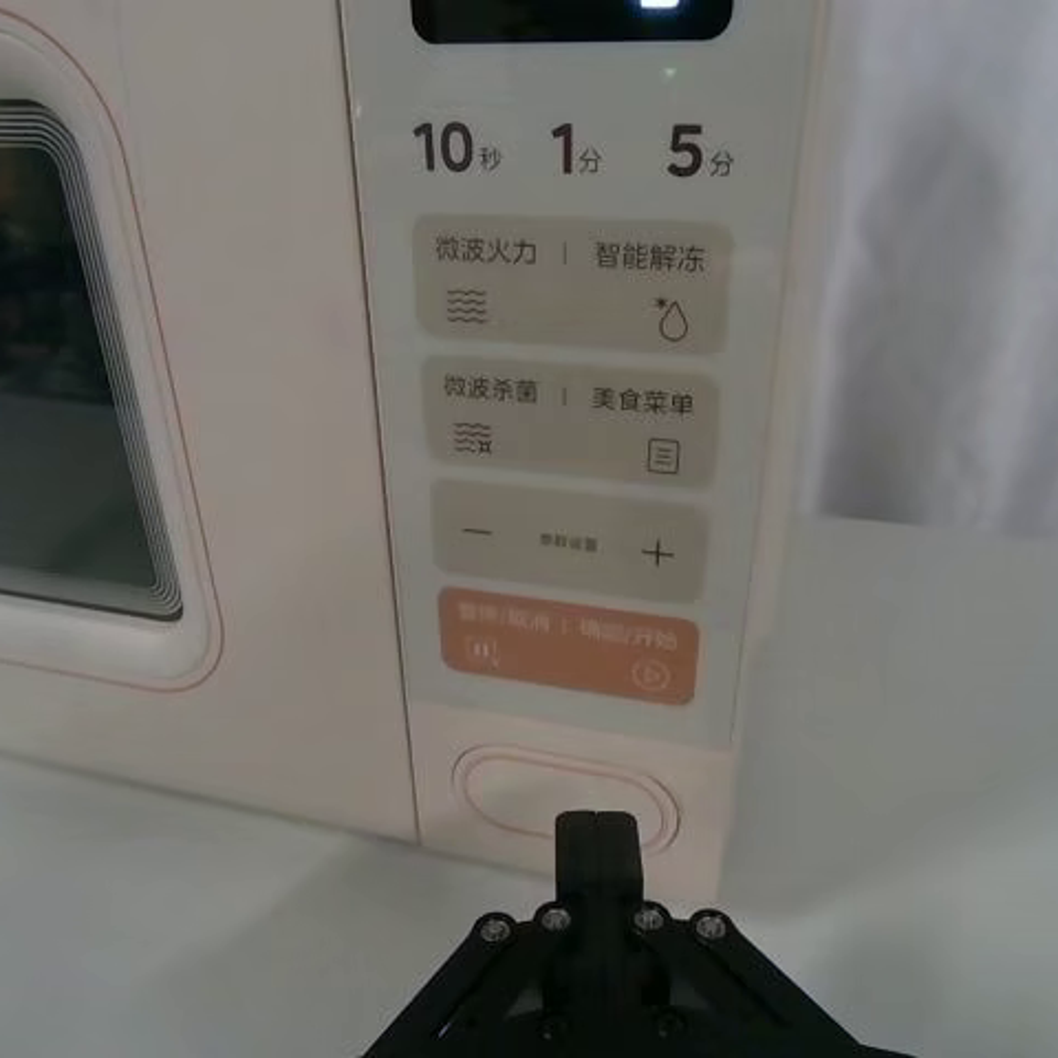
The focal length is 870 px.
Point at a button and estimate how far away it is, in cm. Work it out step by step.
Pixel: (638, 549)
Endpoints: (435, 524), (704, 557)
Apparent span = √((704 − 435)² + (557 − 524)²) = 271 px
Real span ≈ 5.7 cm
Distance from the camera = focal length × real span / apparent span = 870 × 5.7 / 271 = 18.3 cm
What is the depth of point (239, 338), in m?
0.180
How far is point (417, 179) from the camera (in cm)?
15.5
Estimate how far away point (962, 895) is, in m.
0.241
